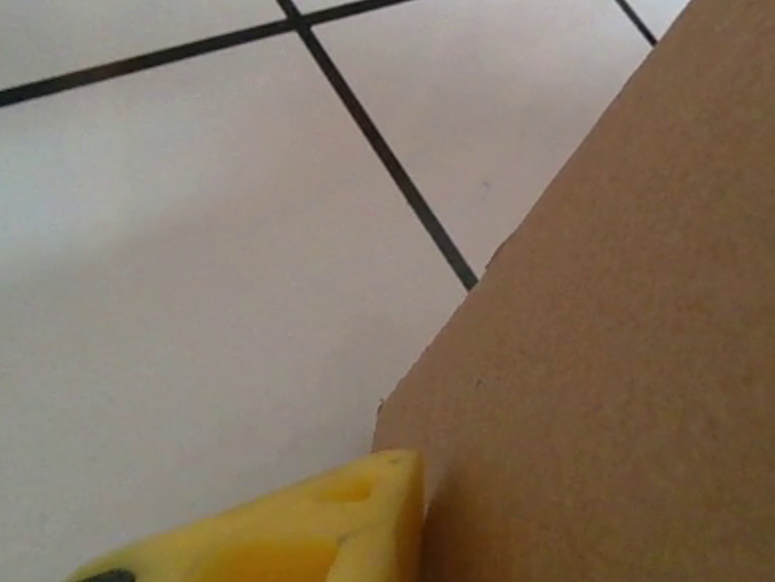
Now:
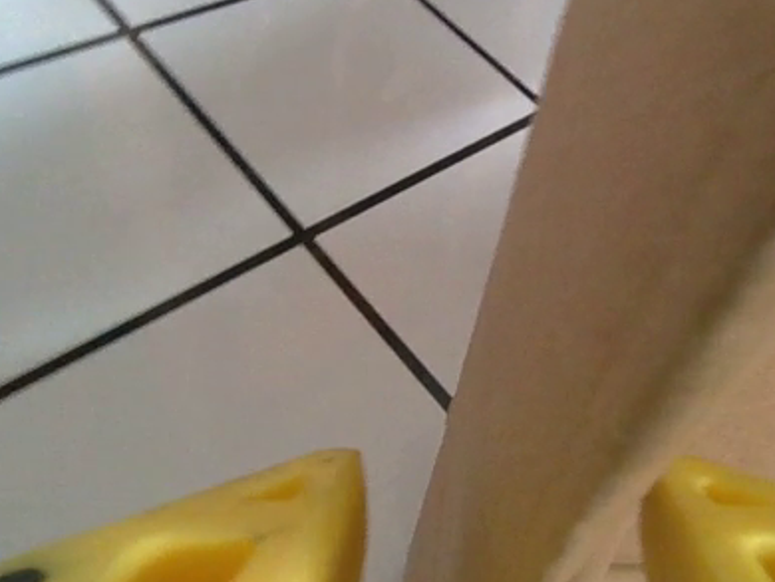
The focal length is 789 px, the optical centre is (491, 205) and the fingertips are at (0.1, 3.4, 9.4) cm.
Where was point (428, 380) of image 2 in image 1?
[438, 233]
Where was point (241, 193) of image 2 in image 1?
out of view
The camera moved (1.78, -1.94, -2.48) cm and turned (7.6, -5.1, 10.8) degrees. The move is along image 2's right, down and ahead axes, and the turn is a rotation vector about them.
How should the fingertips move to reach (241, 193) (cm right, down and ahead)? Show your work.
In image 1: out of view, so can't triangulate
Depth by eye ≈ 22.2 cm
Right of the camera = (x - centre x) * depth / focal length = (241 - 491) * 22.2 / 789 = -7.0 cm
Down from the camera = (y - centre y) * depth / focal length = (193 - 205) * 22.2 / 789 = -0.3 cm
From the fingertips = (right, down, depth) - fingertips = (-7.0, -0.3, 22.2) - (0.1, 3.4, 9.4) = (-7.1, -3.7, 12.8) cm
Between the fingers? no
